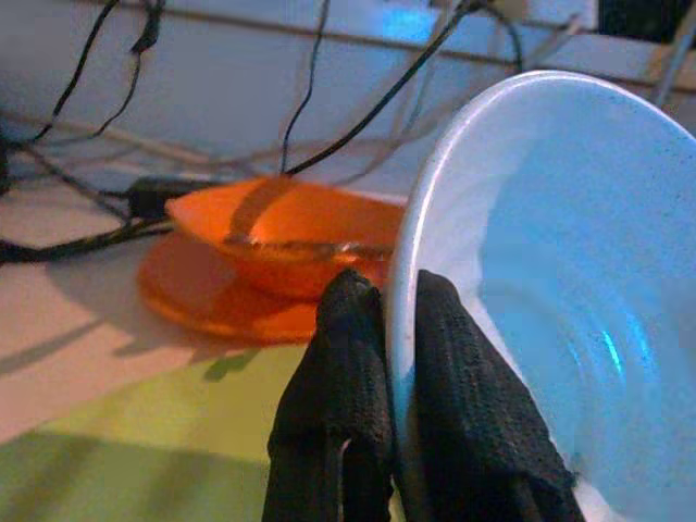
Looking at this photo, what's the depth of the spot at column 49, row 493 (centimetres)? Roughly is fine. 18cm
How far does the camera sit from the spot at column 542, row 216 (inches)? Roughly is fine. 6in
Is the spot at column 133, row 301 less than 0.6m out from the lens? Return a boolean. true
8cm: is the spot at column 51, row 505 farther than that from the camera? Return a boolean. true
